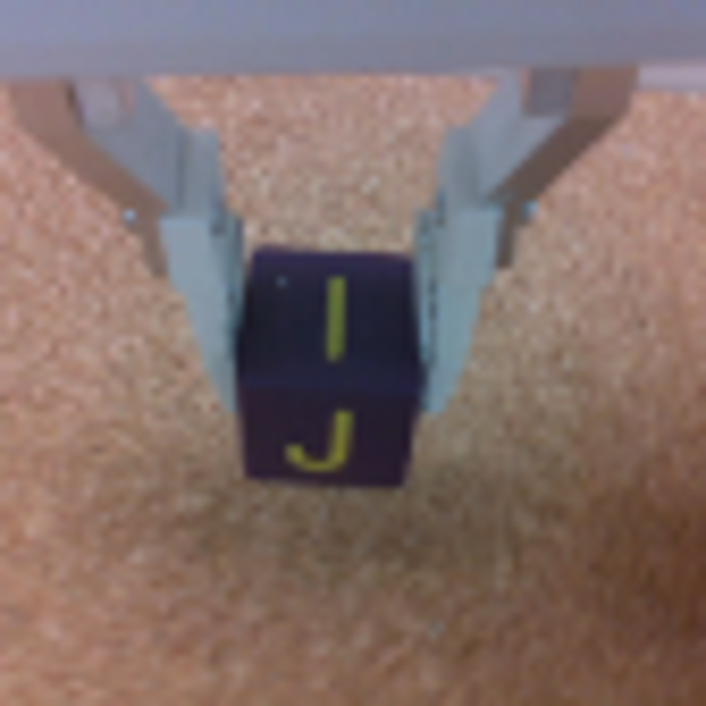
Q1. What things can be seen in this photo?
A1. Gripper fingers, a lettered block, speckled brown surface

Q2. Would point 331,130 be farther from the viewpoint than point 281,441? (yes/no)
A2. yes

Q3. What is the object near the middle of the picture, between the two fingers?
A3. It is a dark purple block with yellow letters on it.

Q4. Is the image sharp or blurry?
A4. Blurry and low in detail

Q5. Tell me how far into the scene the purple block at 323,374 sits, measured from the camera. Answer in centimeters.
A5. about 17.5 cm

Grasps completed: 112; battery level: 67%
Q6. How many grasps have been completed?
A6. 112 grasps have been completed.

